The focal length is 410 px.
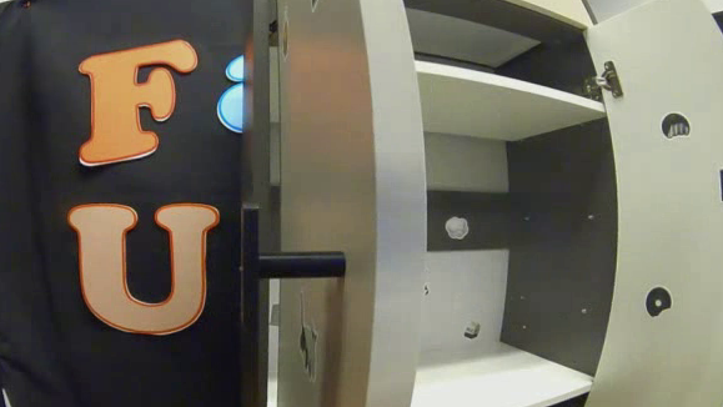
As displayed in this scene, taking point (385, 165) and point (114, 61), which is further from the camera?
point (114, 61)

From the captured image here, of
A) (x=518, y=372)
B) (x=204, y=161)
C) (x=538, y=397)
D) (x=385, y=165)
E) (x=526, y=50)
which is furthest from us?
(x=204, y=161)

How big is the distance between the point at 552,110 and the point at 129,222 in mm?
809

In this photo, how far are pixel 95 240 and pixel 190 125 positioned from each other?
34.8cm

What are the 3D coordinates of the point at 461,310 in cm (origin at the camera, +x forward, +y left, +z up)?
(74.7, -20.6, -22.9)

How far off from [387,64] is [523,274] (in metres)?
0.726

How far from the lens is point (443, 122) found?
0.646 m

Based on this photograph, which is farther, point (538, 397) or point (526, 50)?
point (526, 50)

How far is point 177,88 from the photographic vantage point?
30.31 inches

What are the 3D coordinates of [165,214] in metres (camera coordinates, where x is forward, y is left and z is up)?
(0.737, 0.394, -0.021)

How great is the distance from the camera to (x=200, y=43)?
0.797 metres

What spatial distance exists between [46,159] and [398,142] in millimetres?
888

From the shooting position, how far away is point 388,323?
0.341 ft

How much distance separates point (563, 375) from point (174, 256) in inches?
30.72

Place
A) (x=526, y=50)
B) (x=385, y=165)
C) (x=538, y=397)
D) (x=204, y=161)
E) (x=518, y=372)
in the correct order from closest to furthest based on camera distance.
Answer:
1. (x=385, y=165)
2. (x=538, y=397)
3. (x=518, y=372)
4. (x=526, y=50)
5. (x=204, y=161)

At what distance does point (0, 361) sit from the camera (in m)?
0.555

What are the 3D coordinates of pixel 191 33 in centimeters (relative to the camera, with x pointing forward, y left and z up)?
(79.3, 36.4, 46.3)

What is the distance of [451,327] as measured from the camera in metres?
0.739

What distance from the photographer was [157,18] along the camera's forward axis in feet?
2.535

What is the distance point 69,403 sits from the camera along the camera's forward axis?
652 mm

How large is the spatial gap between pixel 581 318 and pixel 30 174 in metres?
1.146

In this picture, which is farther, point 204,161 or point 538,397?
point 204,161

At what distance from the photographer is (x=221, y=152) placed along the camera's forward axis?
789 millimetres
